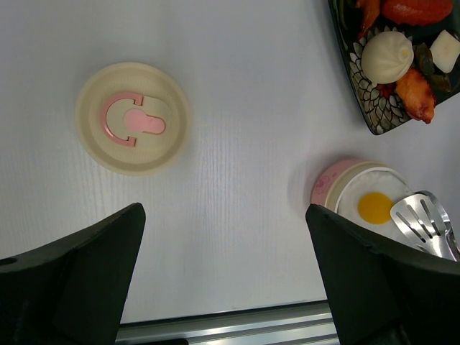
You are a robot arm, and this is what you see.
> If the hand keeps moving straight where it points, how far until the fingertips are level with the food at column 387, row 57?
Approximately 22.4 cm.
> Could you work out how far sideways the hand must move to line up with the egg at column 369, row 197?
16.6 cm right.
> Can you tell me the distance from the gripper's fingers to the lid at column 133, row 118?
Approximately 18.4 cm.
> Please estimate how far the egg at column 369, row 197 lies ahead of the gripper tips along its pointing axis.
Approximately 11.3 cm.
